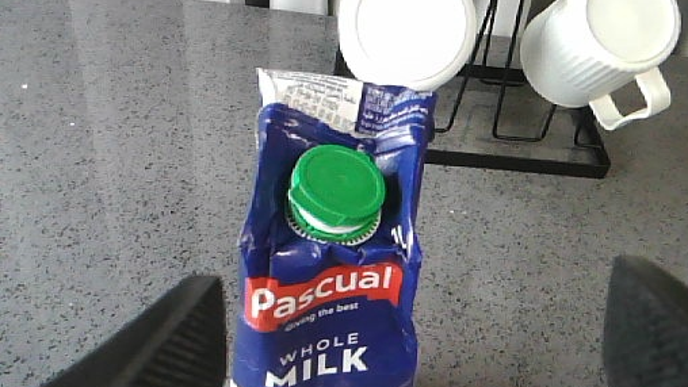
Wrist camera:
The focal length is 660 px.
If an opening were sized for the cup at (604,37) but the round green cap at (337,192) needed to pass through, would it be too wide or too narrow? too wide
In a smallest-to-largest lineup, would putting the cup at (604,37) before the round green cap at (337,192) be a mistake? yes
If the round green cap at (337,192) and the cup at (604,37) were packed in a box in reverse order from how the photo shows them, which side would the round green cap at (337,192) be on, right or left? right
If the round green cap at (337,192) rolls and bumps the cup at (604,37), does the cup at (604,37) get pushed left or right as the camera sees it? right
